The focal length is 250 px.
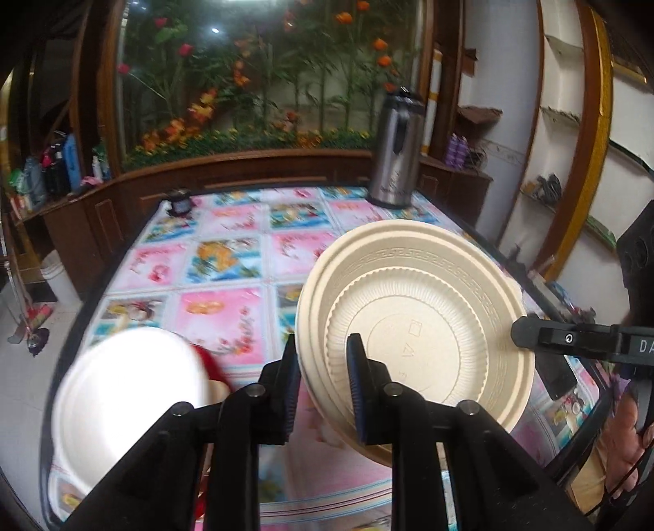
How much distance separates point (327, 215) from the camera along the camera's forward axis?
0.559 metres

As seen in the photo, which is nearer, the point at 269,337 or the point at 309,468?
the point at 309,468

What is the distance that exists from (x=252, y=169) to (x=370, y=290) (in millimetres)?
1249

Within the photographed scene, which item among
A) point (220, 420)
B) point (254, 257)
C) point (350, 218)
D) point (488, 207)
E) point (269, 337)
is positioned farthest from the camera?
point (488, 207)

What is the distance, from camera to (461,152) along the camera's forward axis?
1283 mm

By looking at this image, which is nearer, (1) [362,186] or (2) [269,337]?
(2) [269,337]

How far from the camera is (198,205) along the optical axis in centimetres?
57.8

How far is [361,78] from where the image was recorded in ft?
3.614

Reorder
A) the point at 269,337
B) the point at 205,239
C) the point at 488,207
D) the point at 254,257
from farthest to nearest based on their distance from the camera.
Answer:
1. the point at 488,207
2. the point at 205,239
3. the point at 254,257
4. the point at 269,337

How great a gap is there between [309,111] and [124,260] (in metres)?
1.221

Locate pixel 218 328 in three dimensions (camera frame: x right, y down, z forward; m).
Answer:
(-0.136, 0.067, 0.291)

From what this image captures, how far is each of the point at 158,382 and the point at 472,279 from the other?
9.29 inches

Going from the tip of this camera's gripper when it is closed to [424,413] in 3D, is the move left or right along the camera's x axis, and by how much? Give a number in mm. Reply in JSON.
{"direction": "right", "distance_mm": 30}

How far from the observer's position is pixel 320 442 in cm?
19.4

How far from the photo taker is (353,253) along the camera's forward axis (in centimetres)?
15.4

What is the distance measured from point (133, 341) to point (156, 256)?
0.304m

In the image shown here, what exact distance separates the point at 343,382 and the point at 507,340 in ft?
0.371

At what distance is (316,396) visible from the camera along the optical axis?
0.096 meters

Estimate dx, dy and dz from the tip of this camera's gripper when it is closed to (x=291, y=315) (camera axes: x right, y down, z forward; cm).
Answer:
(-4.5, 1.7, 18.8)

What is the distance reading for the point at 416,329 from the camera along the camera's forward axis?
166 millimetres

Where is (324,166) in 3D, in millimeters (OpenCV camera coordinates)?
(-12, -598, 1290)

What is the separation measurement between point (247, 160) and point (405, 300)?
125.3 cm

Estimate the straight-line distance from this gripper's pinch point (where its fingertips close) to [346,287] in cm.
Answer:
4.5

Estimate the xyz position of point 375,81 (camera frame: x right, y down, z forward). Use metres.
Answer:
(0.284, -1.130, 1.119)

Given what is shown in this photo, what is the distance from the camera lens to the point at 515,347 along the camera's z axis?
0.124 metres

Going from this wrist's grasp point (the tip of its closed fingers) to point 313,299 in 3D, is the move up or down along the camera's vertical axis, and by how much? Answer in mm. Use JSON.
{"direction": "up", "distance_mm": 23}

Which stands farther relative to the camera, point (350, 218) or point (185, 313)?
point (350, 218)
